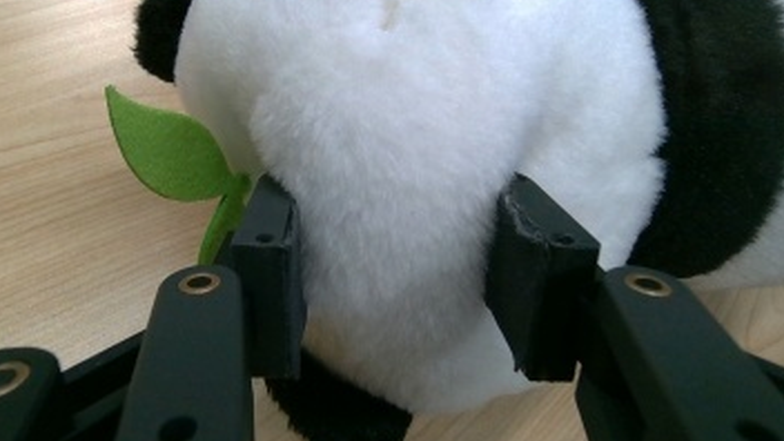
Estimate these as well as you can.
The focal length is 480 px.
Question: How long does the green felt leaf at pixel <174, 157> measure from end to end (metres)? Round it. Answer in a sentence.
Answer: Based on the photo, the length of the green felt leaf at pixel <174, 157> is estimated at 0.03 metres.

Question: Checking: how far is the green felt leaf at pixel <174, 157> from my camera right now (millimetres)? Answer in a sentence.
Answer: The green felt leaf at pixel <174, 157> is at a depth of 125 millimetres.

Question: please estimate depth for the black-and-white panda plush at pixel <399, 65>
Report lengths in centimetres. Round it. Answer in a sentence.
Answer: The black-and-white panda plush at pixel <399, 65> has a depth from the camera of 10 centimetres.

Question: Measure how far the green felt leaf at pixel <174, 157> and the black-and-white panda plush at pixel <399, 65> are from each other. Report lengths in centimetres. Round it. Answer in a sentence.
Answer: The estimated distance from the black-and-white panda plush at pixel <399, 65> to the green felt leaf at pixel <174, 157> is 6 centimetres.

